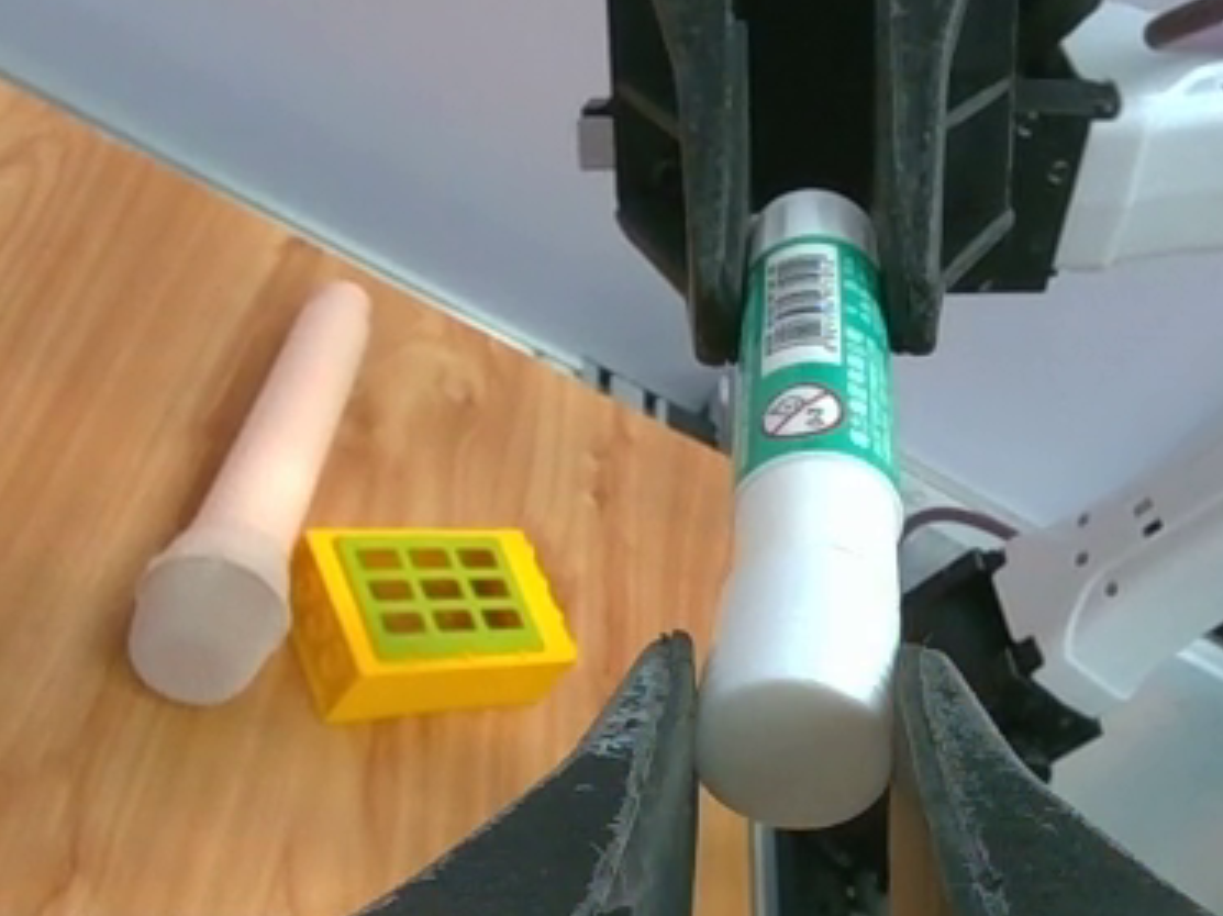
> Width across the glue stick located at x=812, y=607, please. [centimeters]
Just about 1.7 centimeters.
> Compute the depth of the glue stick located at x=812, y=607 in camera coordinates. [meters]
0.136 meters, roughly.
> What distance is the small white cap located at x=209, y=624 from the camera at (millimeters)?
About 461 millimeters.
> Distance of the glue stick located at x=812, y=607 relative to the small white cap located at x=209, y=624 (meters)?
approx 0.381 meters
